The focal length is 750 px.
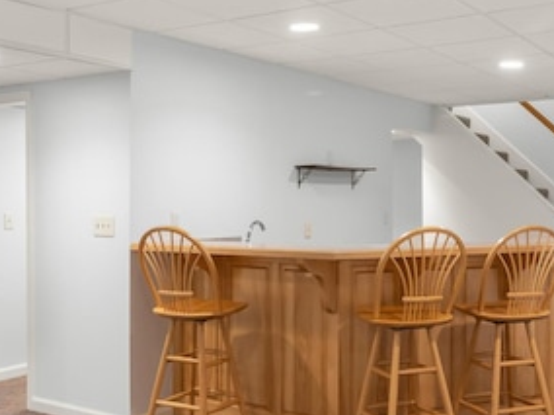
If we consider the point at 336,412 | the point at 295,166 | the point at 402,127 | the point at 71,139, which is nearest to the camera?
the point at 336,412

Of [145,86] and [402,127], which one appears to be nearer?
[145,86]

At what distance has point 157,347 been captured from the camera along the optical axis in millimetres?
4619

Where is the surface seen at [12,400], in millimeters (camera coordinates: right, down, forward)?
(-1815, 1332, 5276)

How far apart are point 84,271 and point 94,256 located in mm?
134

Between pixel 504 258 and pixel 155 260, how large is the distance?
1.94m

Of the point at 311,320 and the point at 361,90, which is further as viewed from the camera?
the point at 361,90

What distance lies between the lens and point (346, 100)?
6537 millimetres

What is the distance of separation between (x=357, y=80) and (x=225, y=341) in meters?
3.12

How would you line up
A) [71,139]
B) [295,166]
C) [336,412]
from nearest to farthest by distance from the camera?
[336,412], [71,139], [295,166]

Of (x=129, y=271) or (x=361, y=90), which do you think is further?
(x=361, y=90)

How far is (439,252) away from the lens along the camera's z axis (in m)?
3.63

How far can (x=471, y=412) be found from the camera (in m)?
4.18

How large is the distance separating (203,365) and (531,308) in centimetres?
174

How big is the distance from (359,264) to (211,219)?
1433 millimetres

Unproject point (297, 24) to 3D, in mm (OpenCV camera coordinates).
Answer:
(123, -1068, 4413)

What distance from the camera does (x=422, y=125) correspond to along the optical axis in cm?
792

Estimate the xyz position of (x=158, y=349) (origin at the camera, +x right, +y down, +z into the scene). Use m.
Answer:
(-0.72, 0.87, 4.63)

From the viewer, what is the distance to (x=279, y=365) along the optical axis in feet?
13.6

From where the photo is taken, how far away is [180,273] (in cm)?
409

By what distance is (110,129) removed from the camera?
4.56m

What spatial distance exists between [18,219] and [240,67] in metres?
2.18

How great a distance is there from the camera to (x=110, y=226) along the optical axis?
14.9 feet
